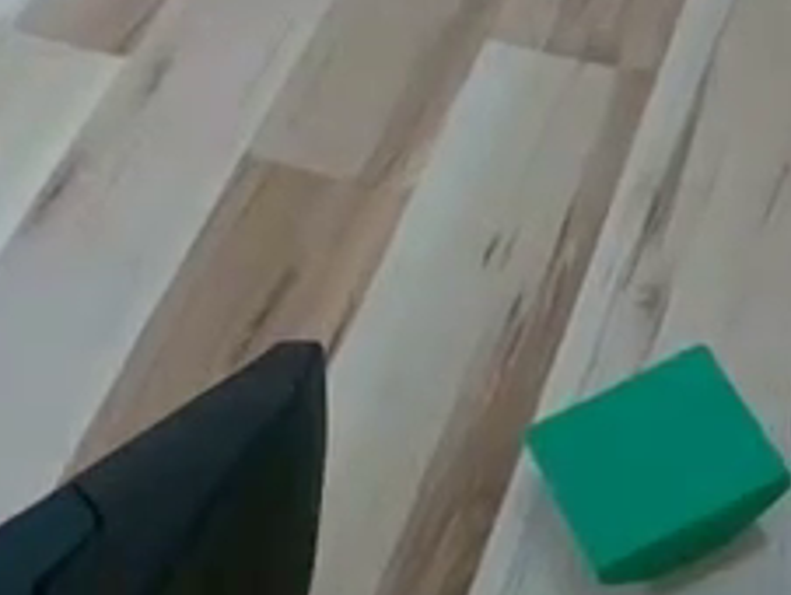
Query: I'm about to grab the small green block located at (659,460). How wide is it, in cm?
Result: 3.8 cm.
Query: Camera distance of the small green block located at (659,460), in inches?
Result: 7.9 in.
